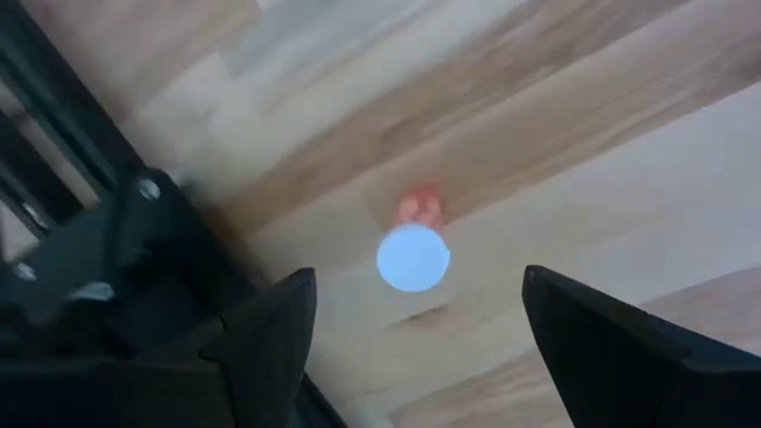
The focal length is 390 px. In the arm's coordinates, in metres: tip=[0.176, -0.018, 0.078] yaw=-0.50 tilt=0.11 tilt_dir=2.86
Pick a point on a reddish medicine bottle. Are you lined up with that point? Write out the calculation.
Reddish medicine bottle: at (414, 252)
Going straight down, the gripper lands at: (421, 244)
Offset right in the picture ≈ -0.003 m
Offset up in the picture ≈ -0.004 m
Picture right, in the arm's axes = (cos(yaw), sin(yaw)) = (cos(-0.50), sin(-0.50)) = (0.878, -0.479)
Picture up, in the arm's axes = (-sin(yaw), cos(yaw)) = (0.479, 0.878)
Move = offset right × picture right + offset up × picture up = -0.003 × (0.878, -0.479) + (-0.004) × (0.479, 0.878) = (-0.005, -0.002) m
Target = tip + move = (0.176, -0.018) + (-0.005, -0.002) = (0.171, -0.020) m
Length of the move = √((-0.005)² + (-0.002)²) = 0.005 m
Lined up (within 0.02 m)? 0.005 < 0.02, so yes
